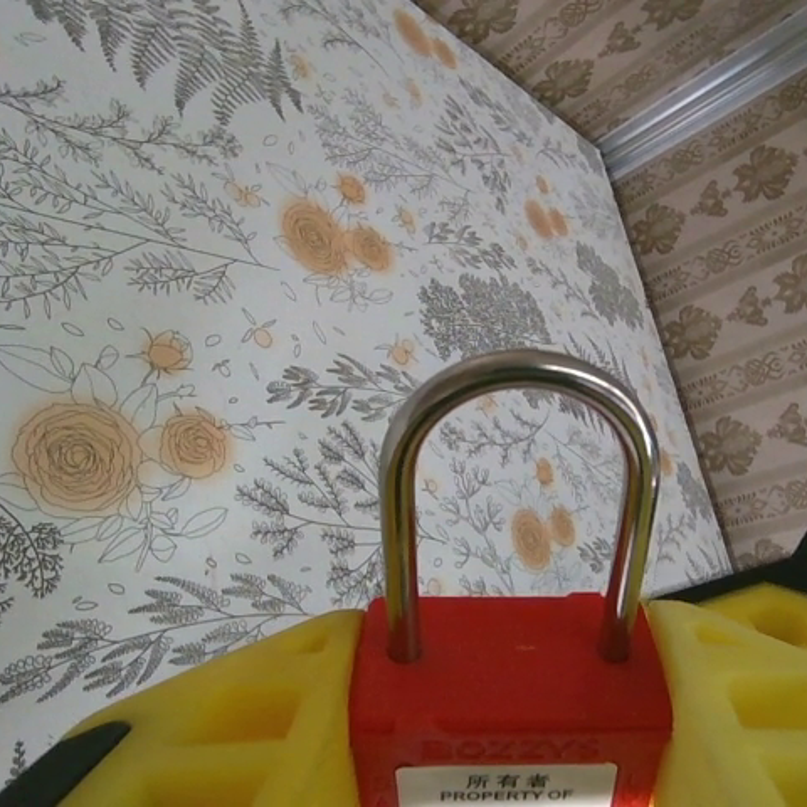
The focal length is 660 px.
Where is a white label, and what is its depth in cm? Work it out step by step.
Position in the image: (587, 780)
Edges: (397, 785), (614, 785)
Size in pixels = 614 - 397 = 217 px
Actual size: about 2.6 cm
Distance = focal length * actual size / size in pixels = 660 * 2.6 / 217 = 7.9 cm
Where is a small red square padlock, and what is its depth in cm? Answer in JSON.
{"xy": [513, 710], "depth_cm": 7.4}
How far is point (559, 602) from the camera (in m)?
0.090
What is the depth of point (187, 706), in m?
0.067
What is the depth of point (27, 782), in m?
0.056
